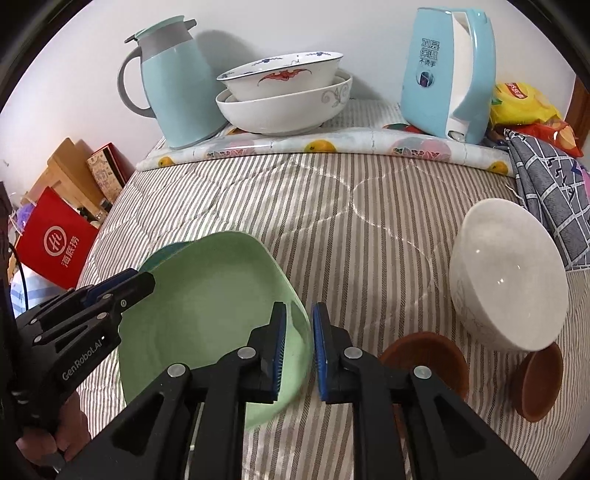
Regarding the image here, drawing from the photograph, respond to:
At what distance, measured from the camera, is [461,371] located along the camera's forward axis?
0.106 m

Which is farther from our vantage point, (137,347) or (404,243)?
(404,243)

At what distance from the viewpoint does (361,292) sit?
6.85 inches

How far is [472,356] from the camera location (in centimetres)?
13.0

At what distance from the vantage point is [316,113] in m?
0.231

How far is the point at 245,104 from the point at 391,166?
0.184m

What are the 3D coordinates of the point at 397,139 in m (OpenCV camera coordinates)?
(0.115, -0.132, 0.225)

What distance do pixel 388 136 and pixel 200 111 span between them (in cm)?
28.7

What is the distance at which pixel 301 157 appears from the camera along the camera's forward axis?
264 mm

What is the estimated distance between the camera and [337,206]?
0.220m

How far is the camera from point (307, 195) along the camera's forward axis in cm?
23.5

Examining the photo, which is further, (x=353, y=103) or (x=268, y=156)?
(x=353, y=103)

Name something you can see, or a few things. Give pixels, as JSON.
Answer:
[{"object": "white bowl", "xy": [508, 284]}, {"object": "checked cloth", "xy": [552, 192]}]

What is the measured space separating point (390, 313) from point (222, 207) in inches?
8.00

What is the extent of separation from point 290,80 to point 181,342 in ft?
0.921

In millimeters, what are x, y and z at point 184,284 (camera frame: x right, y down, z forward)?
(-89, 25, 156)

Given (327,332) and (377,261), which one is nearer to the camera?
(327,332)

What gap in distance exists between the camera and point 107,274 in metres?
0.227
